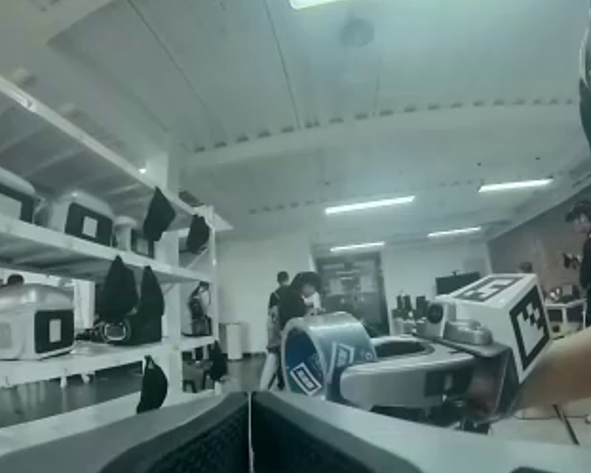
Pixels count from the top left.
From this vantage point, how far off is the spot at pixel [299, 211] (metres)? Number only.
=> 4.91
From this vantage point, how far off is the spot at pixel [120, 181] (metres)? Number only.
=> 1.27
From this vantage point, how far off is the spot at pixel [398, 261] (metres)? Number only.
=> 6.66
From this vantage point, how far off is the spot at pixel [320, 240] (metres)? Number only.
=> 5.85
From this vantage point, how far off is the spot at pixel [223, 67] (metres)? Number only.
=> 1.95
